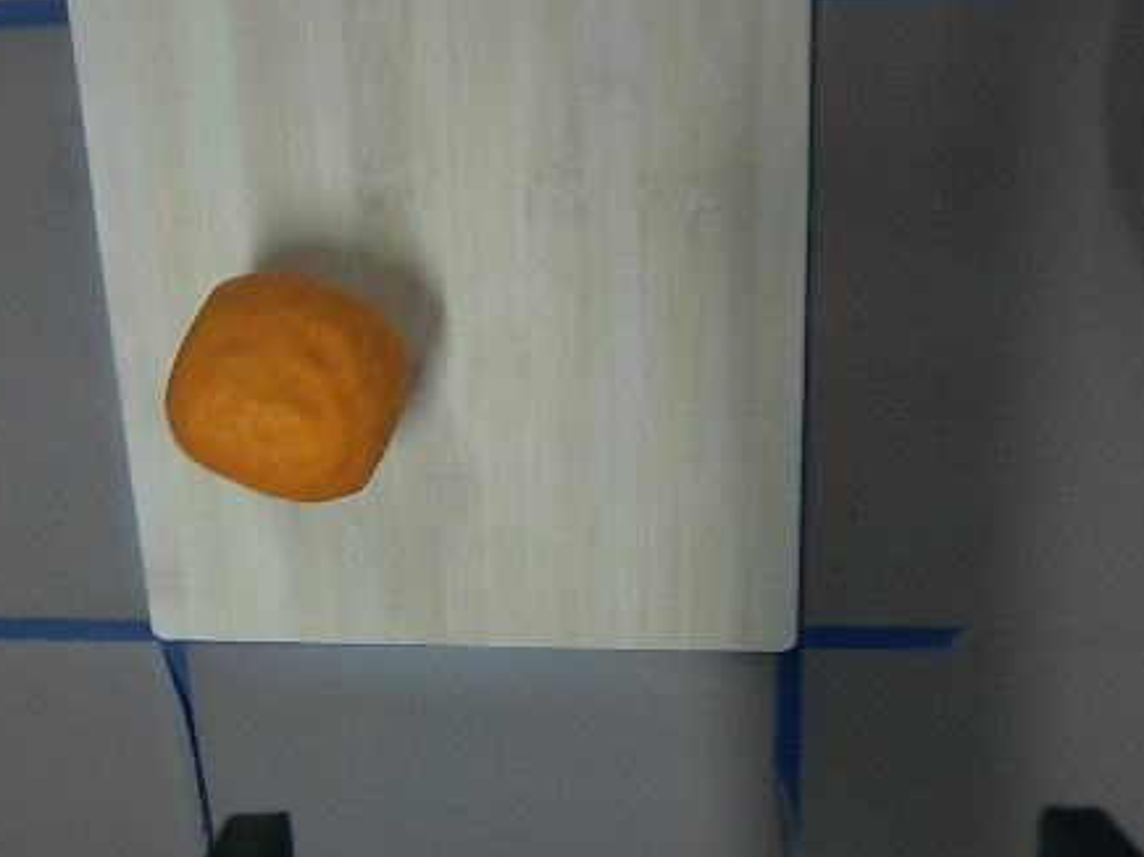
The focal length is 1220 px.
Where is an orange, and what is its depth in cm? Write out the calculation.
Location: (290, 385)
Opposite edges: (186, 338), (393, 436)
Size in pixels = sqrt((393 - 186)**2 + (436 - 338)**2) = 229 px
Real size ~ 6.9 cm
Distance = focal length * real size / size in pixels = 1220 * 6.9 / 229 = 36.8 cm
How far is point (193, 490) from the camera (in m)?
0.449
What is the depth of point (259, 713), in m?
0.488
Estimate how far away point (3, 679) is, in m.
0.491
